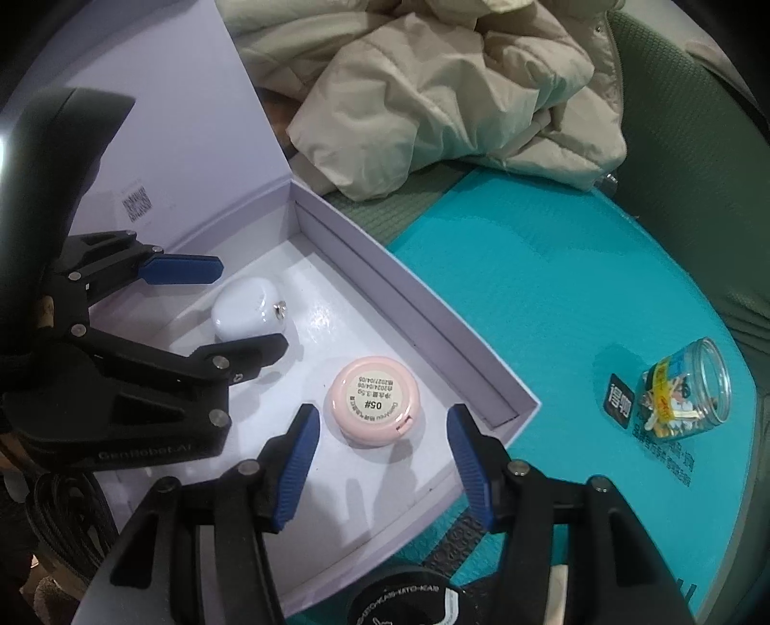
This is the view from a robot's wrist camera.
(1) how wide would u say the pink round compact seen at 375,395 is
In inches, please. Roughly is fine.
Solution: 2 in
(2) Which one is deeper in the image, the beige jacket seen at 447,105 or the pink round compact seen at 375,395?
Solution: the beige jacket
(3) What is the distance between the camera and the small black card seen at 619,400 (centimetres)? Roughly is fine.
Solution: 19 cm
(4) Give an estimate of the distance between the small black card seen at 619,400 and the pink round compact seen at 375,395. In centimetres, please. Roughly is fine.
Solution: 21 cm
